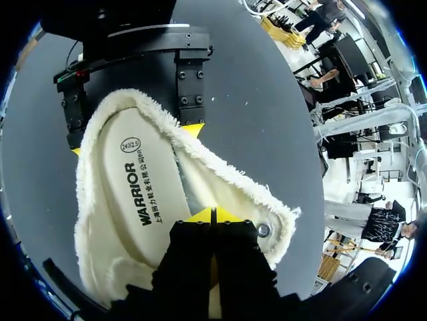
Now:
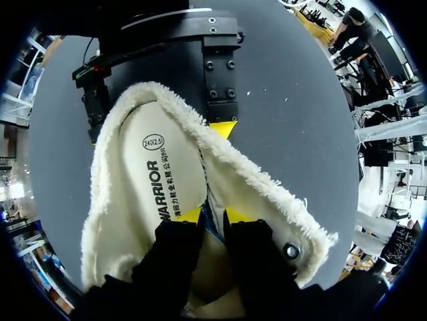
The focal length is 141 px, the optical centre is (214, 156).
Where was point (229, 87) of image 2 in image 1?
[198, 94]
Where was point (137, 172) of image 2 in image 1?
[116, 175]
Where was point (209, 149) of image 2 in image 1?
[182, 147]
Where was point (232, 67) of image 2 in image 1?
[201, 77]
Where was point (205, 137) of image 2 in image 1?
[179, 137]
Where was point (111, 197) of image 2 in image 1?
[96, 199]
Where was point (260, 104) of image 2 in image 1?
[224, 108]
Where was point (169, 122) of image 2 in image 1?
[145, 125]
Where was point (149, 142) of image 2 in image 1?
[126, 145]
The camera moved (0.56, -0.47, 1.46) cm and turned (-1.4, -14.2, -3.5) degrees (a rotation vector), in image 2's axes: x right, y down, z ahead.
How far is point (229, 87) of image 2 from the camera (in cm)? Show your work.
In image 1: (198, 94)
Lens distortion: too large to triangulate
Estimated depth: about 8.5 cm
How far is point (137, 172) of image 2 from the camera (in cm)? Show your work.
In image 1: (116, 175)
Lens distortion: too large to triangulate
Estimated depth: about 9.1 cm
